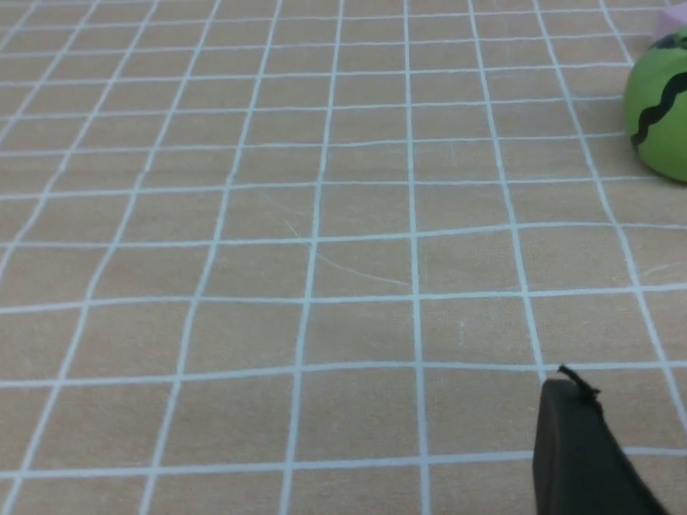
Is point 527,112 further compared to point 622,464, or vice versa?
point 527,112

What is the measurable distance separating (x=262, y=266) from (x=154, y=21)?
11.19 inches

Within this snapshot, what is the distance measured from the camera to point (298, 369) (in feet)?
0.842

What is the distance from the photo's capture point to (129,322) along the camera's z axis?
282mm

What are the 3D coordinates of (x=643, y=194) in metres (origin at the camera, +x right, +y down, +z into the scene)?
(0.150, -0.032, 0.314)

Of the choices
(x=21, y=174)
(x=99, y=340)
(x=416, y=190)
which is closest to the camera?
(x=99, y=340)

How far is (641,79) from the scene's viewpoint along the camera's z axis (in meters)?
0.297

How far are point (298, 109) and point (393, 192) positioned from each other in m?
0.100

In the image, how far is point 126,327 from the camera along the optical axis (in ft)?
0.919

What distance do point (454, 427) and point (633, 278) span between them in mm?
110

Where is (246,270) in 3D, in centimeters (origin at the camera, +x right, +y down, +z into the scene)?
(-4.4, 0.6, 29.8)

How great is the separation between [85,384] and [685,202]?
11.13 inches

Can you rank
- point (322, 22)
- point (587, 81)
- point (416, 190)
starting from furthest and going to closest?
point (322, 22), point (587, 81), point (416, 190)

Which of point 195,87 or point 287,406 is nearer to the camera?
point 287,406

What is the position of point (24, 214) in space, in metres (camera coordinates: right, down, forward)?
(-0.159, -0.021, 0.339)

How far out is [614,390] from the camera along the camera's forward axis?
23.6 cm

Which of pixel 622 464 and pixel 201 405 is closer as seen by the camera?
pixel 622 464

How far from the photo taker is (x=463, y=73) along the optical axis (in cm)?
41.1

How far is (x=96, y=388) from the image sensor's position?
10.22 inches

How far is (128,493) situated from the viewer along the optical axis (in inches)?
8.94

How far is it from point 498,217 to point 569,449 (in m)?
0.230

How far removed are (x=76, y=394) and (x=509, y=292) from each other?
0.179 meters

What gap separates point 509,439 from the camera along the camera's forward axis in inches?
8.94
